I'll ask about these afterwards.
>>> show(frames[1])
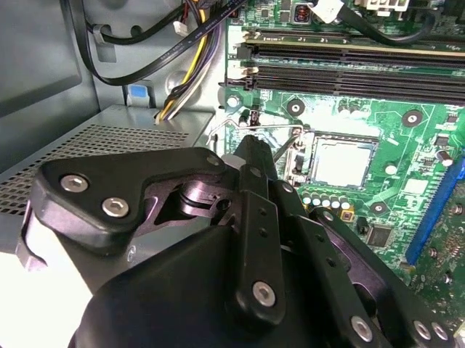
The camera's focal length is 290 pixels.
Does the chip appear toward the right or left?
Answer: right
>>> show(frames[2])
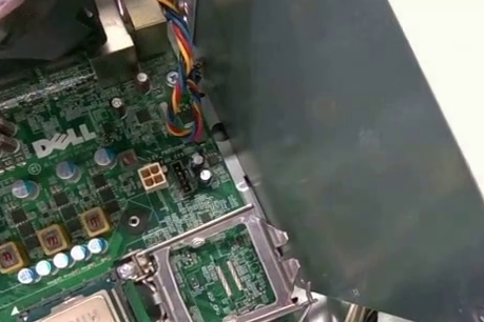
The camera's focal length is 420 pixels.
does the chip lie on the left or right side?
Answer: left
